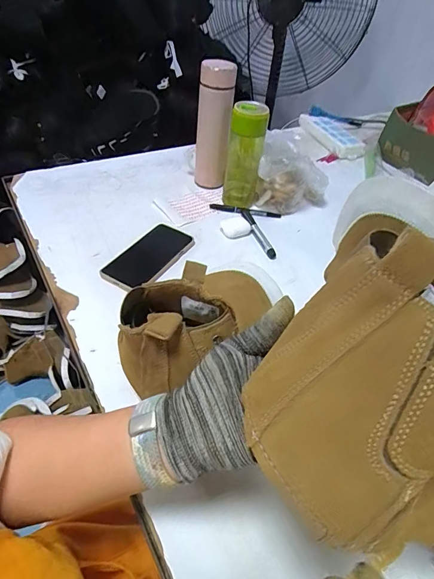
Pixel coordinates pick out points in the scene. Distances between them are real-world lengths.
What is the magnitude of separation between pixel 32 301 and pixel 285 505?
113.1cm

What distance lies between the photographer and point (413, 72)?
50.04 inches

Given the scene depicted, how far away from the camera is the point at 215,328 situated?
31.5 centimetres

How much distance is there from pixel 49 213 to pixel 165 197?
0.732 ft

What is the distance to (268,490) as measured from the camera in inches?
14.87

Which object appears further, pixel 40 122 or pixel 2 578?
pixel 40 122

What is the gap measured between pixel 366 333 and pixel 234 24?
4.727ft

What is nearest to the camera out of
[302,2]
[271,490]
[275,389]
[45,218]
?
[275,389]

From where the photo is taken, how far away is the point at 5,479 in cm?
29.6

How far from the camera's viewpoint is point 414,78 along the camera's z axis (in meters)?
1.282

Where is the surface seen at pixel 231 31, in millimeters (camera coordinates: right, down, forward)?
(52, -913, 1306)

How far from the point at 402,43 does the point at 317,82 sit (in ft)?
0.923

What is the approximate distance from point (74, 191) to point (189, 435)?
637 mm

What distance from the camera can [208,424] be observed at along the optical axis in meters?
0.252

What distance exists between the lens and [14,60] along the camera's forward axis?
1.485 meters

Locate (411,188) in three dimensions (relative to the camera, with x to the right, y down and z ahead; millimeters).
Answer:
(194, -100, 367)

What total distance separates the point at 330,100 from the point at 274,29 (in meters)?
0.317

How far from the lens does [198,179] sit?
81.3 cm

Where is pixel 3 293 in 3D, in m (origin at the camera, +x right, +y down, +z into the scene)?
(-0.705, 0.015, 1.216)

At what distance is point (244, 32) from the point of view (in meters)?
1.304

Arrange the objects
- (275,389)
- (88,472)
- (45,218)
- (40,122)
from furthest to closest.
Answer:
1. (40,122)
2. (45,218)
3. (88,472)
4. (275,389)

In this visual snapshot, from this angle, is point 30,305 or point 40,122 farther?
point 40,122

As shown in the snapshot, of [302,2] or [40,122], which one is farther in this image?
[40,122]
